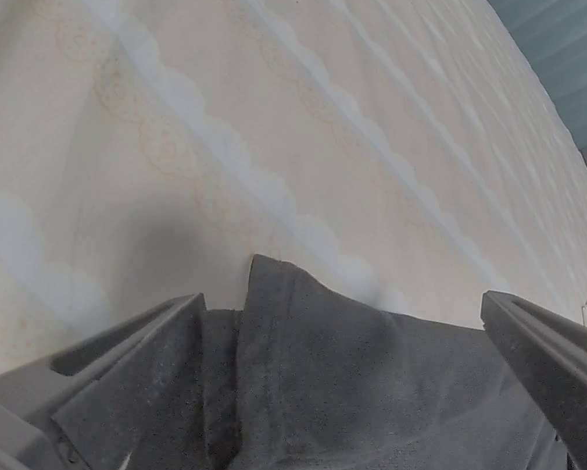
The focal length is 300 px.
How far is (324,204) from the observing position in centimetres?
13.9

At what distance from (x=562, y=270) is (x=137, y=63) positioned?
0.516m

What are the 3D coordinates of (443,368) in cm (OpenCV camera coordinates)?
(7.7, 7.6, 15.1)

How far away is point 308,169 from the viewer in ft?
0.453

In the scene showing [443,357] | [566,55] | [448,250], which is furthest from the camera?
[566,55]

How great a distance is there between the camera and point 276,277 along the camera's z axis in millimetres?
116

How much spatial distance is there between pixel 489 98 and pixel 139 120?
396 millimetres

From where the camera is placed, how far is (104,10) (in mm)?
93

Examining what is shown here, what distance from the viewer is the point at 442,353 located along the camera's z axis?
0.153m

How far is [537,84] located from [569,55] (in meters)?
0.533

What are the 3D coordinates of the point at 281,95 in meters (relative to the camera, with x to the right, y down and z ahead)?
(-0.008, -0.067, 0.136)

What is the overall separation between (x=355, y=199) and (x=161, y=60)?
4.36 inches

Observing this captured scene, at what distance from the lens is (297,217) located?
5.13 inches

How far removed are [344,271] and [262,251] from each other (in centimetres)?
4.0

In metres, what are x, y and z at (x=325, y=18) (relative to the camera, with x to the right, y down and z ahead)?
(0.018, -0.142, 0.165)

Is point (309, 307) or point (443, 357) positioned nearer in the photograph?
point (309, 307)

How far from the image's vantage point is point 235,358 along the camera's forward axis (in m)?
0.103

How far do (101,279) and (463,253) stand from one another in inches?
8.10

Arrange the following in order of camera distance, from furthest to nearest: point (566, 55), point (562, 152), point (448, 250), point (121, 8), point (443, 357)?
point (566, 55), point (562, 152), point (448, 250), point (443, 357), point (121, 8)

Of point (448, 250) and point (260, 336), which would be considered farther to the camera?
point (448, 250)

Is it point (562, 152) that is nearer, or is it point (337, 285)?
point (337, 285)

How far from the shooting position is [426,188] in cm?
18.6

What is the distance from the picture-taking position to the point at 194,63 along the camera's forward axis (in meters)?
0.114
